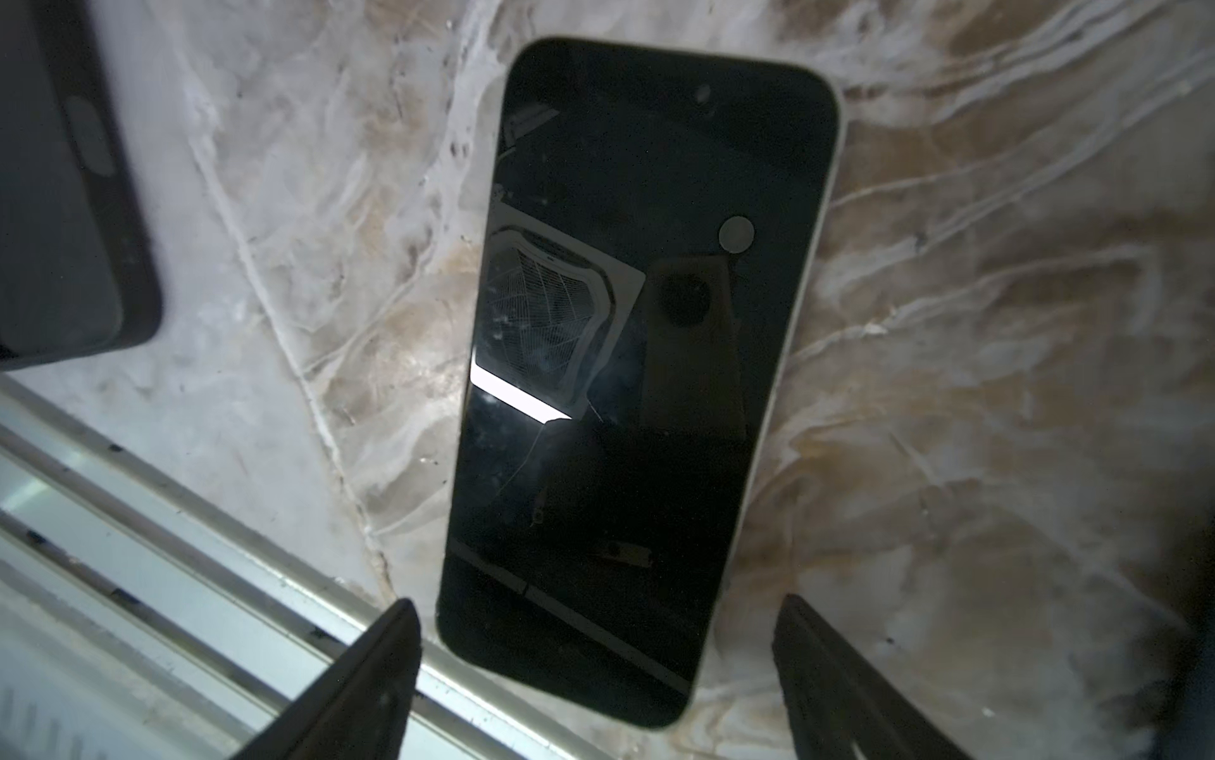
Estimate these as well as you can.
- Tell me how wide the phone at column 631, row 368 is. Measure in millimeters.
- roughly 73 millimeters
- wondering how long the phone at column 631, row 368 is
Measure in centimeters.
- I'd say 15.2 centimeters.
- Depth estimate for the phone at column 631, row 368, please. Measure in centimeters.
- Looks like 10.0 centimeters.
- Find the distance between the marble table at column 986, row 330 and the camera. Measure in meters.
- Its depth is about 0.091 meters.
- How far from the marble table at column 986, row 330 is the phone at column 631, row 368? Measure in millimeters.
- They're about 76 millimeters apart.
